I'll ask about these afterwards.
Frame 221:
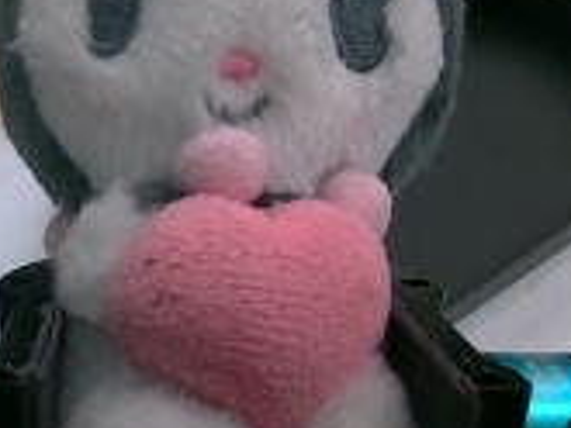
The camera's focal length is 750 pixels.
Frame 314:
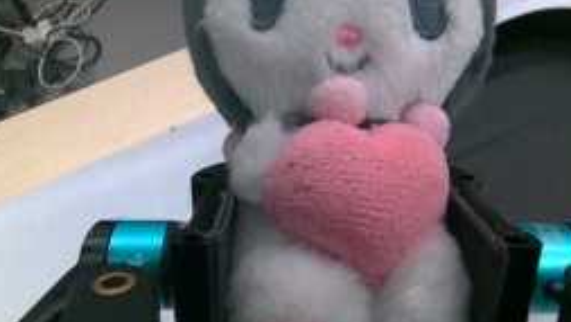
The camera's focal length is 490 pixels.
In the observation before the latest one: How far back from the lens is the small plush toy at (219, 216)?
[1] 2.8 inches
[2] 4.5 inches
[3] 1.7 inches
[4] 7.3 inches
1
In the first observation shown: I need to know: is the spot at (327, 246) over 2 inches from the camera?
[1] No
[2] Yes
2
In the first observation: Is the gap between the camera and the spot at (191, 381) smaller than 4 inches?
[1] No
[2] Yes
2
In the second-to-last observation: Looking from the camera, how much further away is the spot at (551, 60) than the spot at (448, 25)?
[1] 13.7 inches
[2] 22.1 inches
1
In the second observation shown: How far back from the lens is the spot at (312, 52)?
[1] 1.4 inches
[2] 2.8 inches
2
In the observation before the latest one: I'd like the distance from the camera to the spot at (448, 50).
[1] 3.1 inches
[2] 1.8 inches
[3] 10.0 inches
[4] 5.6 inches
1
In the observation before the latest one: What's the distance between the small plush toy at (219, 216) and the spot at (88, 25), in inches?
0.9 inches.
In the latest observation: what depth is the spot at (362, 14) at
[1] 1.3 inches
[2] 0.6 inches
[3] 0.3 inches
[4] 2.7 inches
4
